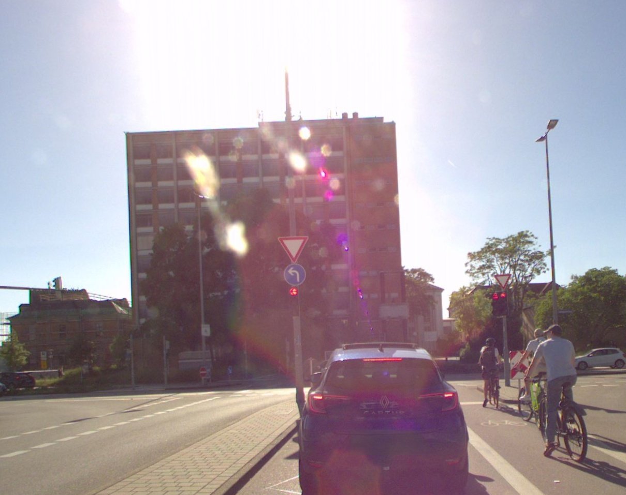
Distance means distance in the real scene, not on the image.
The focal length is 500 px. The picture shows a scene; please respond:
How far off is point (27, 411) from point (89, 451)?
1256 cm

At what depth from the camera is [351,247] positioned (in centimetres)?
8110

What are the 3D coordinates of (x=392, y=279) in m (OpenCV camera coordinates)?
(12.85, 5.11, 79.45)

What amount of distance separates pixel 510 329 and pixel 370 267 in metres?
44.0

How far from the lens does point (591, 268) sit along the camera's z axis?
43.8m

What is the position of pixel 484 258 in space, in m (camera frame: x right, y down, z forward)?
(24.48, 1.45, 69.75)

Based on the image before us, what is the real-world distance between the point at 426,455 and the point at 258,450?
119 inches

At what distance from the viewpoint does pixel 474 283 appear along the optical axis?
6836cm

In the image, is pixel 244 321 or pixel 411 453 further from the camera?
pixel 244 321

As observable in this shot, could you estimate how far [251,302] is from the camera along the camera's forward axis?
187 ft

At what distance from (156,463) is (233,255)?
4644cm

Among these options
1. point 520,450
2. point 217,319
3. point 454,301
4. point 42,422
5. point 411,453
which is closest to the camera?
point 411,453

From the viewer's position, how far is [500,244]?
223ft

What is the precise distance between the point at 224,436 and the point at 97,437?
337 centimetres

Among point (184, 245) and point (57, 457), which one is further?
point (184, 245)

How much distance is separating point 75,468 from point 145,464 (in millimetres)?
938

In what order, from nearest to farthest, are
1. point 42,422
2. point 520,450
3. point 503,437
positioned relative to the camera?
point 520,450, point 503,437, point 42,422

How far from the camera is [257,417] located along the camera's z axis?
10455 mm

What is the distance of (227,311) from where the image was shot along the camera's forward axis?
50.5 m

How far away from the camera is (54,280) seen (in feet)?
95.3

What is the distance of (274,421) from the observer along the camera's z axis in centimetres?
969

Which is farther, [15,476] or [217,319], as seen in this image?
[217,319]

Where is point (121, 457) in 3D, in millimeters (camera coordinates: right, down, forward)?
(-2873, 3139, 7555)
